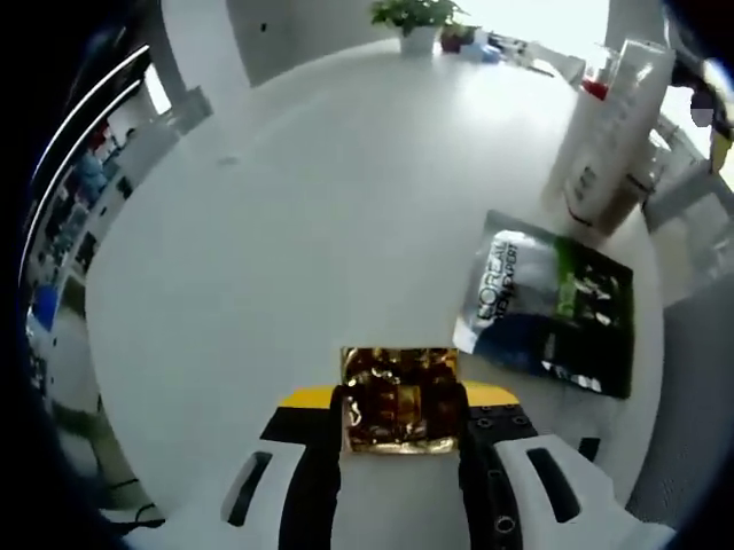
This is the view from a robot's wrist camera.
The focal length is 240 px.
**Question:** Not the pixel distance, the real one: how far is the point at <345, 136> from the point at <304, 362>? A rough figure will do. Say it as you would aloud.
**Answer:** twenty-six centimetres

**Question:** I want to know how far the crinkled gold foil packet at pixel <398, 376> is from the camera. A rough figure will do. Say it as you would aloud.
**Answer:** twelve centimetres

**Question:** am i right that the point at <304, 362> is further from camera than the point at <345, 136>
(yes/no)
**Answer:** no

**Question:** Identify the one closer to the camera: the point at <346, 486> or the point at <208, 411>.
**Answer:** the point at <346, 486>

